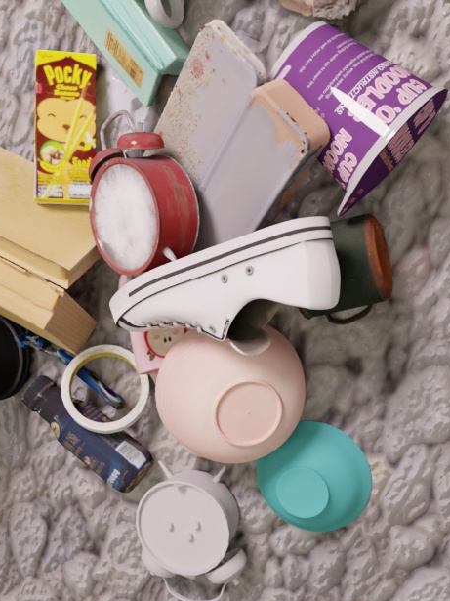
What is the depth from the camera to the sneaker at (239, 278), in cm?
80.4
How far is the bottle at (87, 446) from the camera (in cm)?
98.7
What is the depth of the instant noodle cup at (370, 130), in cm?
78.2
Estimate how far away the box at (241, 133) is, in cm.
82.4
